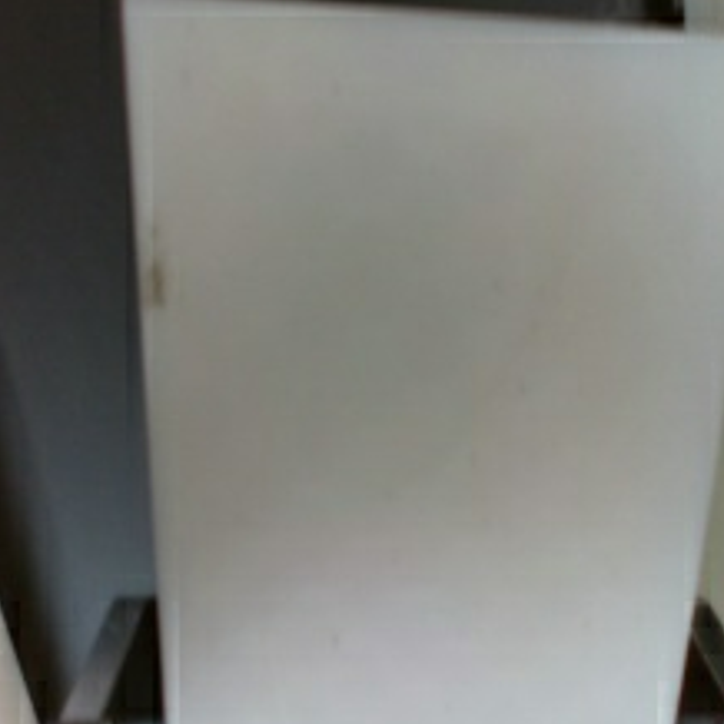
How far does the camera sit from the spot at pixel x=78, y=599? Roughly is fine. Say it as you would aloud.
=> Twenty-six centimetres.
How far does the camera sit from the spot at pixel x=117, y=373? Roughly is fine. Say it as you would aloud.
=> Twenty-four centimetres.
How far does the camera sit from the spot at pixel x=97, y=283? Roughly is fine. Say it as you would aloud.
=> Twenty-four centimetres.
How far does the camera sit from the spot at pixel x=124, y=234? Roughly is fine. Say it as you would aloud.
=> Twenty-three centimetres.
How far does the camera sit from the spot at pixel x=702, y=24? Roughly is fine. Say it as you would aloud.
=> Twenty-two centimetres.
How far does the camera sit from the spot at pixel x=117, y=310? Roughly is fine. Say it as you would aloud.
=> Twenty-four centimetres.
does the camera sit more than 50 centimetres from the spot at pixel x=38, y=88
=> No.
